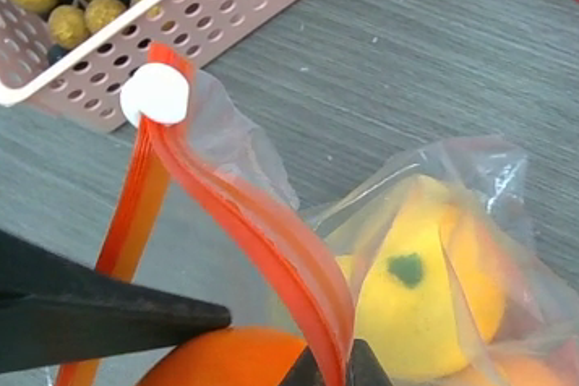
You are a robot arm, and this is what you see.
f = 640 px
measured depth of the white slider: 16.0 centimetres.
true width of the white slider: 1.7 centimetres.
spatial distance the white slider seen at x=154, y=93 to the yellow fruit seen at x=422, y=320: 15.2 centimetres.
